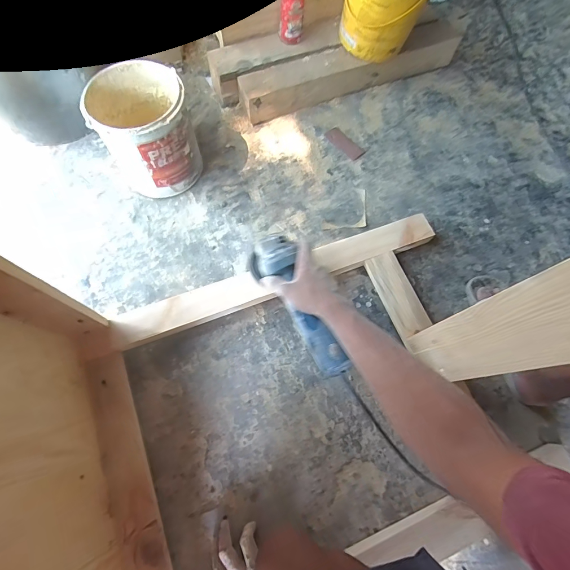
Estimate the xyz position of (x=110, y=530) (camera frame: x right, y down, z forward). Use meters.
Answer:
(-0.257, 0.361, 0.503)

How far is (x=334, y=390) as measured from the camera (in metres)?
0.637

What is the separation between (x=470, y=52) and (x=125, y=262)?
3.629 ft

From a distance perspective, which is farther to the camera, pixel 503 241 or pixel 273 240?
pixel 503 241

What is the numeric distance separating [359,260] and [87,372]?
0.541 meters

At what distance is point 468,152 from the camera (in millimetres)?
855

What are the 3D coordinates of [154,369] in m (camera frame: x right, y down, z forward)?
(-0.245, 0.158, 0.641)

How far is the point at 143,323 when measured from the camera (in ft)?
2.012

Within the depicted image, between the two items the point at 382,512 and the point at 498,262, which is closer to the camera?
the point at 382,512

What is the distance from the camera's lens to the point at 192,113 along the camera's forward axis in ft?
2.806

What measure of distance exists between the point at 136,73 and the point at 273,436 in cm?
74.8

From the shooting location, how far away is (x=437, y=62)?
92.6 centimetres

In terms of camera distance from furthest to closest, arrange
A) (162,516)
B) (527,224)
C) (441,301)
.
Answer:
(527,224), (441,301), (162,516)

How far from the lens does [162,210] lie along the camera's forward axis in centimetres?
76.2

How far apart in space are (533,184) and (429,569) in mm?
836

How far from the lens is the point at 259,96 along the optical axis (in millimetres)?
785

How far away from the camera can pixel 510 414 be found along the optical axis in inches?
25.33

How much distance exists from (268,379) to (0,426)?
0.388m

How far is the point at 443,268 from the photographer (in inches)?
29.32

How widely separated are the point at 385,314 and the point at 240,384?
31.6cm

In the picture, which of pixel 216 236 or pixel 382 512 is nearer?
pixel 382 512

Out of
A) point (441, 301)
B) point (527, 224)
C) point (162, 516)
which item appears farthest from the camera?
point (527, 224)

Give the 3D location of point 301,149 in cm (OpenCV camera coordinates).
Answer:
(4.0, -32.6, 82.4)
